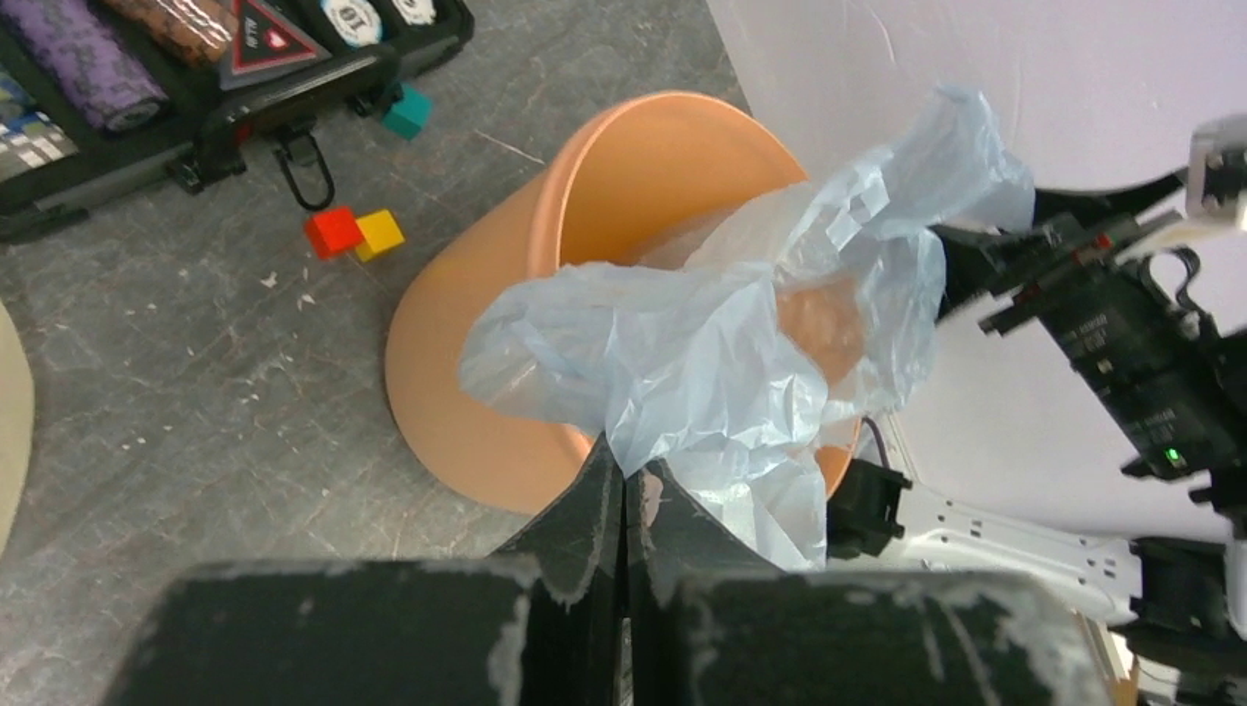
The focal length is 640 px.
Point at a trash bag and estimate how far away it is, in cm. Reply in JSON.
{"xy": [721, 359], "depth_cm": 15.3}
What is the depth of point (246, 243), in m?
0.404
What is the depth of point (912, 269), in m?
0.350
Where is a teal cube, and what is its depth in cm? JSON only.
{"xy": [405, 118], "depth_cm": 46.3}
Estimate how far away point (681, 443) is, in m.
0.141
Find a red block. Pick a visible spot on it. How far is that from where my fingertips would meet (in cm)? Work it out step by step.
Where the fingertips would meet: pixel (625, 434), depth ~ 14.9 cm
Red block: pixel (331, 228), depth ~ 41.7 cm
Forward = object depth - fingertip depth = 41.7 - 14.9 = 26.8 cm
Right of the fingertips ~ -19.7 cm
Down from the fingertips ~ -10.2 cm
Distance = sqrt(forward**2 + right**2 + down**2) = sqrt(26.8**2 + (-19.7)**2 + (-10.2)**2) = 34.8 cm
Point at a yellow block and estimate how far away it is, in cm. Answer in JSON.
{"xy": [383, 236], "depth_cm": 43.8}
